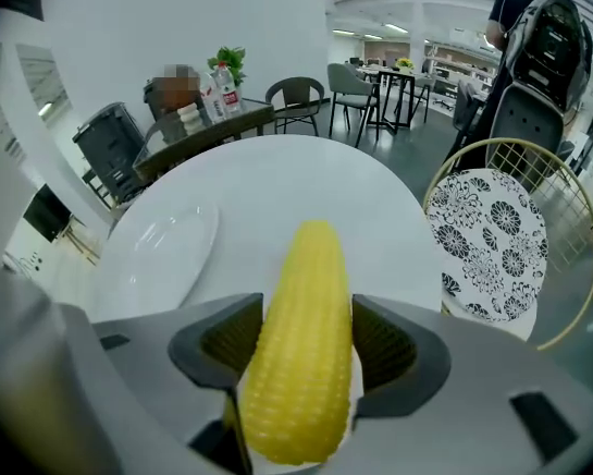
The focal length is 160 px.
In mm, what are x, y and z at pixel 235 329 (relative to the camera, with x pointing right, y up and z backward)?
(-34, -51, -85)

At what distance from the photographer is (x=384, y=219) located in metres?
0.170

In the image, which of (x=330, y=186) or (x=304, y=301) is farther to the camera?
(x=330, y=186)

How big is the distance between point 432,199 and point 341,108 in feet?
9.477

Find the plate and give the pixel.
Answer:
(156,252)

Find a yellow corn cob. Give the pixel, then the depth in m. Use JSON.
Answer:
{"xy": [298, 353], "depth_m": 0.083}

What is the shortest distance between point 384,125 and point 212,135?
7.490 ft

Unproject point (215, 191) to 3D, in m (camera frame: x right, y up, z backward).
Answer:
(-0.130, 0.071, -0.243)

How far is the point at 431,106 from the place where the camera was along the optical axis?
7.462ft

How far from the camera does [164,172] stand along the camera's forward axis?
535 millimetres

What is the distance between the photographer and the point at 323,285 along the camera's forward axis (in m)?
0.105

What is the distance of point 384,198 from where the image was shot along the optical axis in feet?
0.614

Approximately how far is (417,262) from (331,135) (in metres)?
2.054

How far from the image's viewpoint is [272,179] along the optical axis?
240 millimetres

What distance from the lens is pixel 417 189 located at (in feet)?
3.658

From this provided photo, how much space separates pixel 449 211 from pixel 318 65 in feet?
11.574

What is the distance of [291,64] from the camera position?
182.0 cm

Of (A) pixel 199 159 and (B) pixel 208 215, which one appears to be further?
(A) pixel 199 159

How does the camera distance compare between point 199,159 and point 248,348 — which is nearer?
point 248,348
